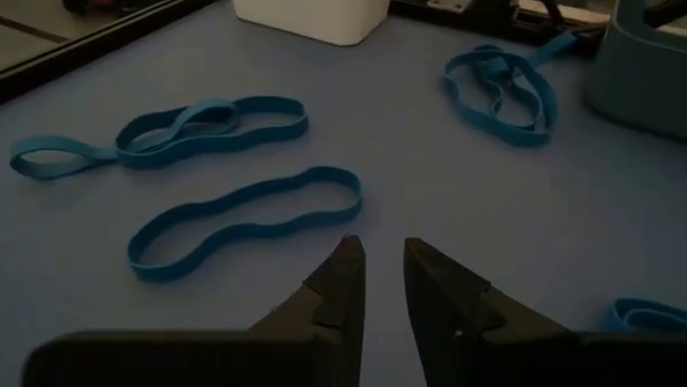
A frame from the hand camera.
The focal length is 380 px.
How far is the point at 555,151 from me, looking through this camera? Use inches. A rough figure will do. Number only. 13
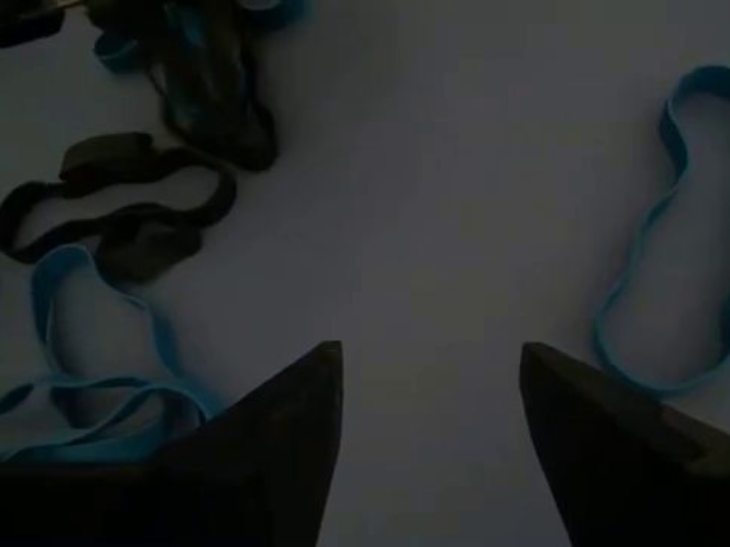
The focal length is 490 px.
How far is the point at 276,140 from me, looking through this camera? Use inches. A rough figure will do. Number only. 11
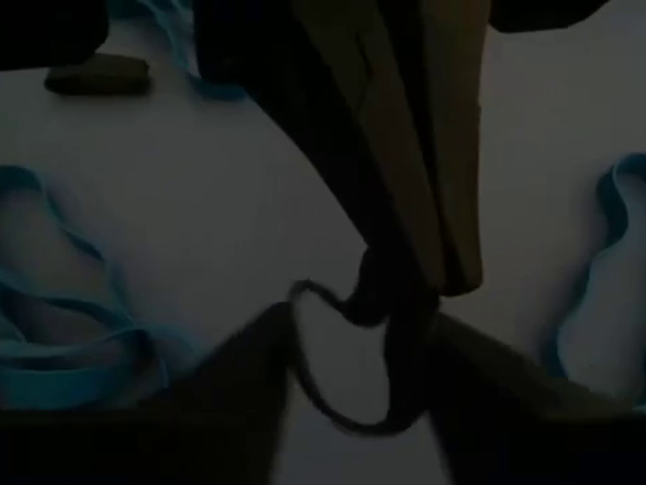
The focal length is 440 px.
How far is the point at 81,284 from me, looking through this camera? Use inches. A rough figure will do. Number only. 8
